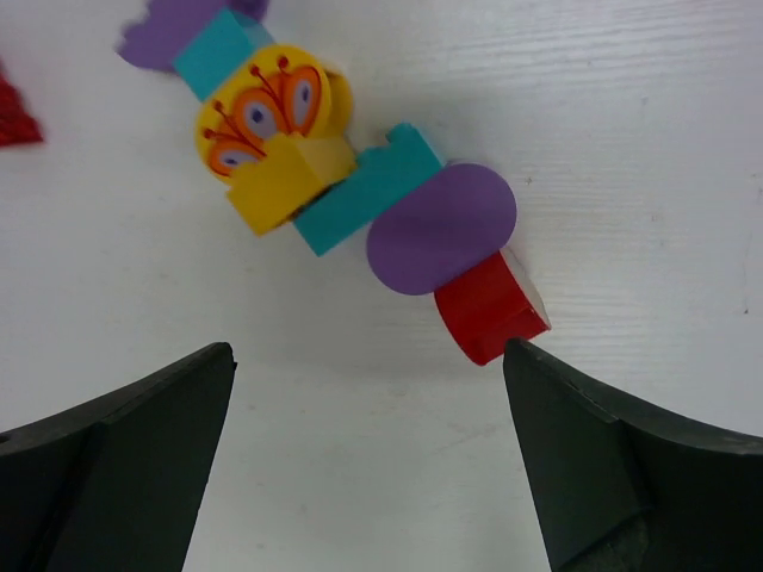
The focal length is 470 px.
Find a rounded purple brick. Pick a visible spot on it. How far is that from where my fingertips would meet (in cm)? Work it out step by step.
Where the fingertips would meet: pixel (367, 350), depth ≈ 14.9 cm
Rounded purple brick: pixel (457, 219), depth ≈ 18.5 cm
Ahead = object depth − fingertip depth = 18.5 − 14.9 = 3.6 cm
Right of the fingertips ≈ 3.4 cm
Down from the fingertips ≈ -4.6 cm
Straight-line distance = √(ahead² + right² + down²) = √(3.6² + 3.4² + (-4.6)²) = 6.8 cm
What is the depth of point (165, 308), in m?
0.271
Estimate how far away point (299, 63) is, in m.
0.178
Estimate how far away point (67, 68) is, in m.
0.224
